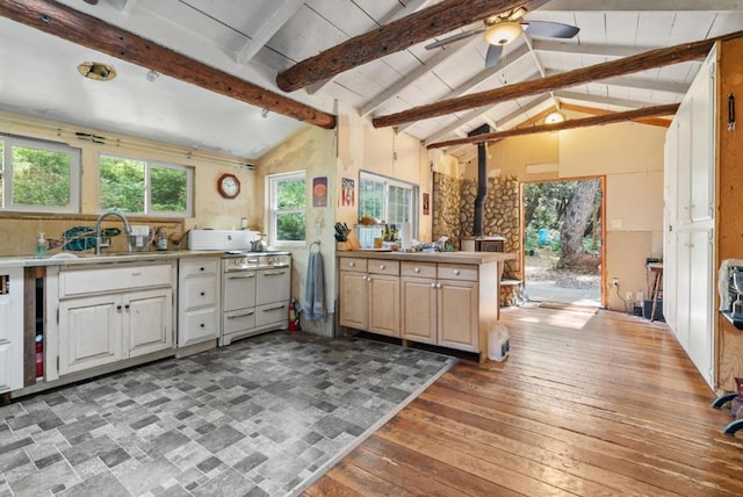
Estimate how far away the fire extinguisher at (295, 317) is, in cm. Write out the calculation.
Edge pixels: (294, 299), (294, 331)
Physical size ≈ 38.8 cm
Size in pixels = 331 − 299 = 32 px
Focal length ≈ 360 px
Depth = focal length × physical size ÷ size in pixels = 360 × 38.8 ÷ 32 = 436.5 cm
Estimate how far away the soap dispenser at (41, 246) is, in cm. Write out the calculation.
Edge pixels: (43, 232), (39, 256)
Physical size ≈ 19.8 cm
Size in pixels = √((43 − 39)² + (256 − 232)²) = 24 px
Depth = focal length × physical size ÷ size in pixels = 360 × 19.8 ÷ 24 = 297.0 cm
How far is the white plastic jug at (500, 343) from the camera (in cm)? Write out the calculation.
Edge pixels: (498, 323), (498, 362)
Physical size ≈ 34.9 cm
Size in pixels = 362 − 323 = 39 px
Depth = focal length × physical size ÷ size in pixels = 360 × 34.9 ÷ 39 = 322.2 cm
